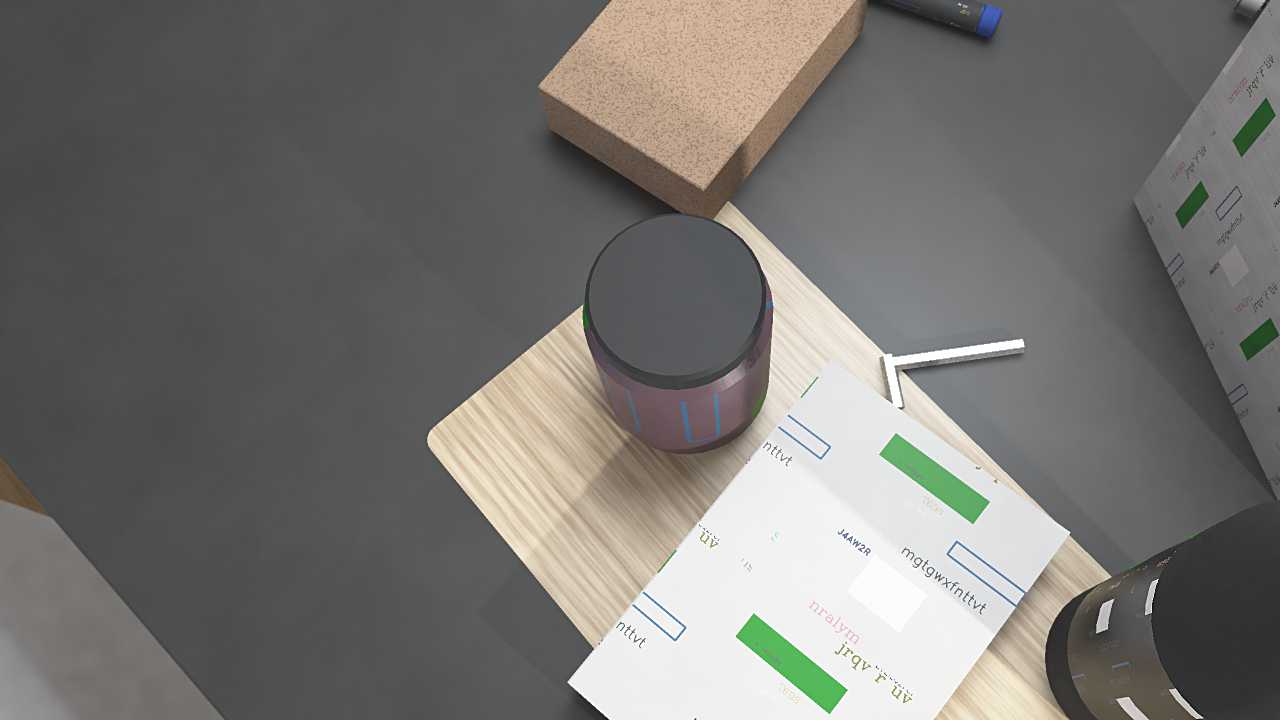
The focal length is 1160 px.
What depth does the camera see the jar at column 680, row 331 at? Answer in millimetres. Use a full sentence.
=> In this image, the depth of the jar at column 680, row 331 is roughly 487 mm.
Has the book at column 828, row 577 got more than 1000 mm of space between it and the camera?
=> No.
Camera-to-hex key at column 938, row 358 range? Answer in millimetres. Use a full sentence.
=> The scene depth at the hex key at column 938, row 358 is 586 mm.
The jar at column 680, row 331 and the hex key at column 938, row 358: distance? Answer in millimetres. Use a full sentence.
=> The distance from the jar at column 680, row 331 to the hex key at column 938, row 358 is 166 mm.
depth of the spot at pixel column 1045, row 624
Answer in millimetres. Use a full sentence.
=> The camera is separated from the spot at pixel column 1045, row 624 by 546 mm.
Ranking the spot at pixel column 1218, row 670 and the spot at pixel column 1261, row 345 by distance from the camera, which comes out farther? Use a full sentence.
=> Of the spot at pixel column 1218, row 670 and the spot at pixel column 1261, row 345, the camera is farther from the spot at pixel column 1261, row 345.
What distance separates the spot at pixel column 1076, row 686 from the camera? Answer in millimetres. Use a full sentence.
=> The distance from the camera to the spot at pixel column 1076, row 686 is 497 mm.
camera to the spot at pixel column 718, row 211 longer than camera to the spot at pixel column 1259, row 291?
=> Yes.
